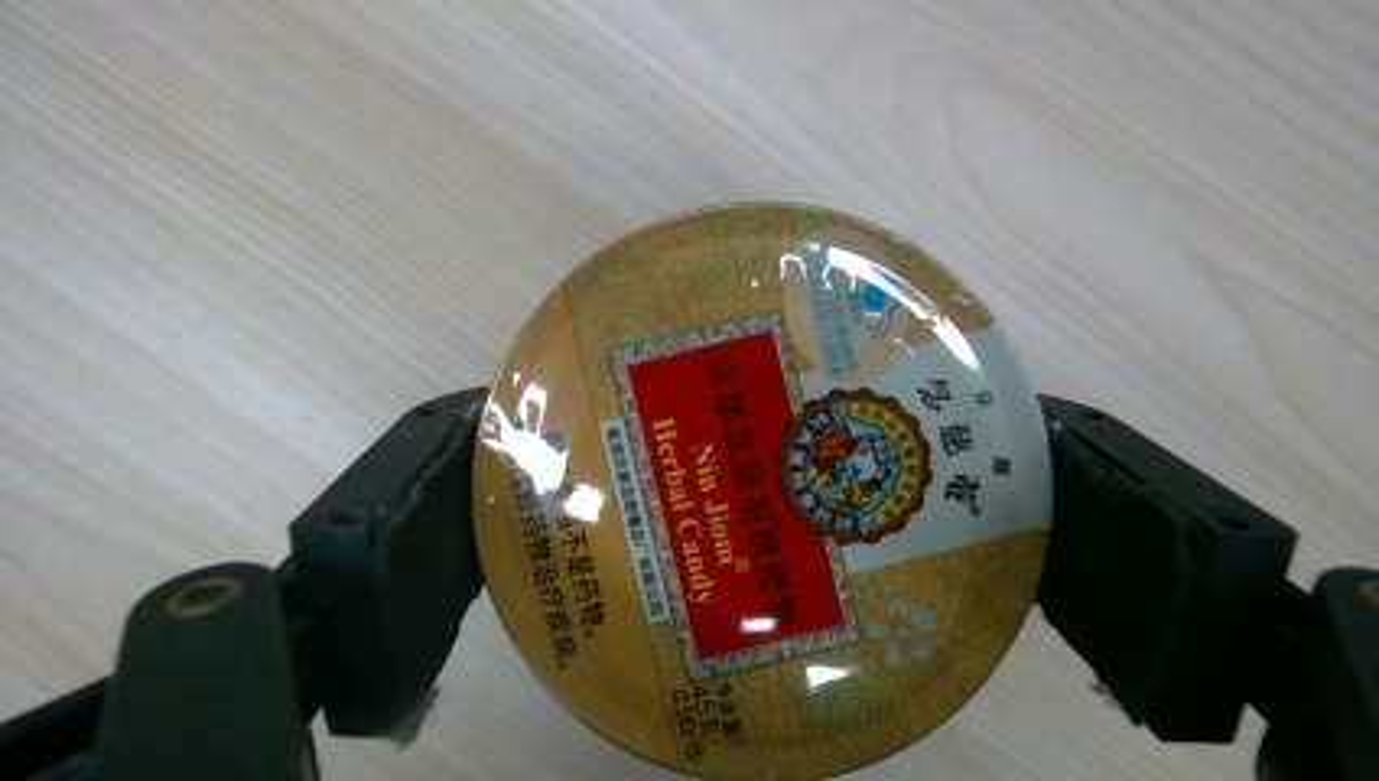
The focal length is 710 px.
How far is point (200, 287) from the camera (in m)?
0.15
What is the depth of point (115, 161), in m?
0.15
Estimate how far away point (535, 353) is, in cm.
7.5
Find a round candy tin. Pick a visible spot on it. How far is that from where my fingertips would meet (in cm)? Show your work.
Where the fingertips would meet: pixel (744, 431), depth: about 11.2 cm
Round candy tin: pixel (762, 483), depth: about 7.3 cm
Ahead = object depth - fingertip depth = 7.3 - 11.2 = -3.9 cm
Right of the fingertips: about -0.1 cm
Down from the fingertips: about 0.3 cm
Total distance = sqrt(ahead^2 + right^2 + down^2) = sqrt((-3.9)^2 + (-0.1)^2 + 0.3^2) = 3.9 cm
